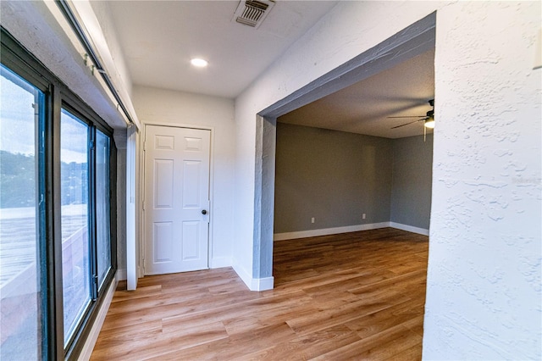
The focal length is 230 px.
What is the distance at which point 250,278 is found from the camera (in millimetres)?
2824

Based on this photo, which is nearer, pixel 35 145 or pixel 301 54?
pixel 35 145

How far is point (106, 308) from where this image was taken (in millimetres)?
2229

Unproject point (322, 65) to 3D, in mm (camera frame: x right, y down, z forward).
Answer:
(345, -773, 1558)

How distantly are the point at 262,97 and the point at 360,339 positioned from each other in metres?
2.47

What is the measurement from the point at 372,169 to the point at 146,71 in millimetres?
5447

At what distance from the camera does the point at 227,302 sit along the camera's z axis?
98.0 inches

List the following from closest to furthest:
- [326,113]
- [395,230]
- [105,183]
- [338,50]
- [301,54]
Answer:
[338,50], [301,54], [105,183], [326,113], [395,230]

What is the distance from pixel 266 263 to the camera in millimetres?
2811

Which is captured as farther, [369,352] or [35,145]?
[369,352]

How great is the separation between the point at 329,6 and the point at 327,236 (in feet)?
15.2

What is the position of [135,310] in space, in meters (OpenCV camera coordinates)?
(-1.35, 1.30, 2.30)

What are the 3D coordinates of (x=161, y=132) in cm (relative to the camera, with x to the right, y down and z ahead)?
(-145, -63, 306)

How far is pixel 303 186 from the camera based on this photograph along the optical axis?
521 cm

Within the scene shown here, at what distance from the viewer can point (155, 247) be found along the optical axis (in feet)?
10.2

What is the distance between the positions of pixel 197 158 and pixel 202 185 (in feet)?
1.24

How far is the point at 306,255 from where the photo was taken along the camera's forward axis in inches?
159

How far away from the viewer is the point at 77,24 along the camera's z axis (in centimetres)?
79

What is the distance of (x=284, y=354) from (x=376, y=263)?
2554 millimetres

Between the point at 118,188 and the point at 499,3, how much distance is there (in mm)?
3440

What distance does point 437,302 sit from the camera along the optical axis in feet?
2.94

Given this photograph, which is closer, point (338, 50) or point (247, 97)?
point (338, 50)

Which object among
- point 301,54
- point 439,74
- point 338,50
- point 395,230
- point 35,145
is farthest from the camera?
point 395,230
